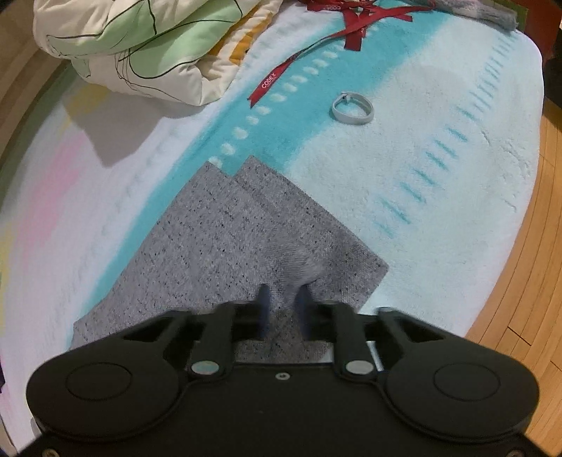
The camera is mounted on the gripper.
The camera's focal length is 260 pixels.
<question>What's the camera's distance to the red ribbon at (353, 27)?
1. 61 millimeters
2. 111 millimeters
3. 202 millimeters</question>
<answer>3</answer>
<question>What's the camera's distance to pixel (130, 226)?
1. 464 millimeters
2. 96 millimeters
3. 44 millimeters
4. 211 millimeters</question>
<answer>4</answer>
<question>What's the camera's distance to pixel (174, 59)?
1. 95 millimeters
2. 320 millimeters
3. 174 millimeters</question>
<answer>3</answer>
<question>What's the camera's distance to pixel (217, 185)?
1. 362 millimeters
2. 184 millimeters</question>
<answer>2</answer>
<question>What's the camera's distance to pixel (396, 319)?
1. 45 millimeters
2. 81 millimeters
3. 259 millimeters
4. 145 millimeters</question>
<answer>2</answer>
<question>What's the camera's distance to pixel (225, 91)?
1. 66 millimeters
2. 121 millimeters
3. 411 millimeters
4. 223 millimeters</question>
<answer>4</answer>
